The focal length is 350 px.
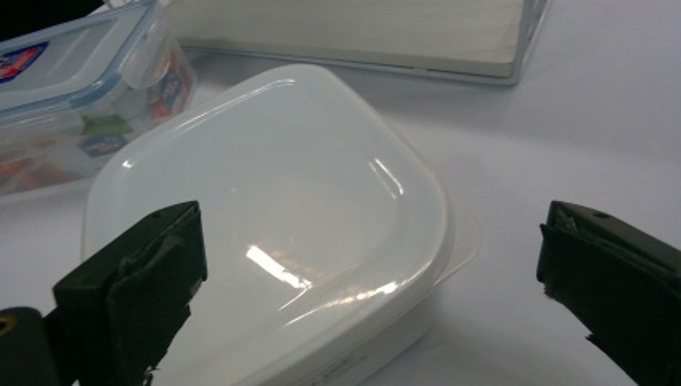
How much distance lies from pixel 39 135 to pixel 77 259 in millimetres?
78

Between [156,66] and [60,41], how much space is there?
7.4 centimetres

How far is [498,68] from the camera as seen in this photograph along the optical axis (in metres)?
0.203

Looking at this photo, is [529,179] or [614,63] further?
[614,63]

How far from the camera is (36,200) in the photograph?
0.256 m

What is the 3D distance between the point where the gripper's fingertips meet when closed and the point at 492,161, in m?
0.101

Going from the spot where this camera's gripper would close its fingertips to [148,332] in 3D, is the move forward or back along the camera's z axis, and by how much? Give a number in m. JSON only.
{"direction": "back", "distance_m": 0.047}

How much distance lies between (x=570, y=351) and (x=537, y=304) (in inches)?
0.72

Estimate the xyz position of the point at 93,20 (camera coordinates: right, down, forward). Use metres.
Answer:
(-0.181, -0.127, 0.255)

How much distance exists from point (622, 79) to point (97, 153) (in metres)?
0.319

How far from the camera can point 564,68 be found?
0.208 meters

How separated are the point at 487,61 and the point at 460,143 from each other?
55 millimetres

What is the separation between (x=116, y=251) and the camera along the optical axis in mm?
65

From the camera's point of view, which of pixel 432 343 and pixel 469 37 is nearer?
pixel 432 343

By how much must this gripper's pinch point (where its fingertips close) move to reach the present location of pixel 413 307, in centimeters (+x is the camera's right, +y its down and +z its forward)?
(2.2, 4.2, 3.3)

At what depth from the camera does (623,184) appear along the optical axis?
0.157 meters

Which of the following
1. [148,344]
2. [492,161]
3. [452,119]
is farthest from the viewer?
[452,119]

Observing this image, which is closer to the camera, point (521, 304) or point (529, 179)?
point (521, 304)

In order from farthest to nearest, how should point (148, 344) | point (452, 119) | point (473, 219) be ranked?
point (452, 119)
point (473, 219)
point (148, 344)

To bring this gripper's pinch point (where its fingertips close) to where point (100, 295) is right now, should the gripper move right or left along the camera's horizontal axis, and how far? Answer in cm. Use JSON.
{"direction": "left", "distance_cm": 4.7}

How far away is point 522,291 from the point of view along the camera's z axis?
0.140m

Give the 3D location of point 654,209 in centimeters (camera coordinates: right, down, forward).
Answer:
(13.3, 0.7, 14.7)

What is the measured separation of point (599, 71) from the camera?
0.199 metres

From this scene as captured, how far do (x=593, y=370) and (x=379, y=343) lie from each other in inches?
2.93

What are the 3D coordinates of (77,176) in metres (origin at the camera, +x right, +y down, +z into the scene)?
(-0.186, -0.012, 0.245)

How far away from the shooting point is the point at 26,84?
213mm

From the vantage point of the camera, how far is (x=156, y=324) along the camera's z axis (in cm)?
6.8
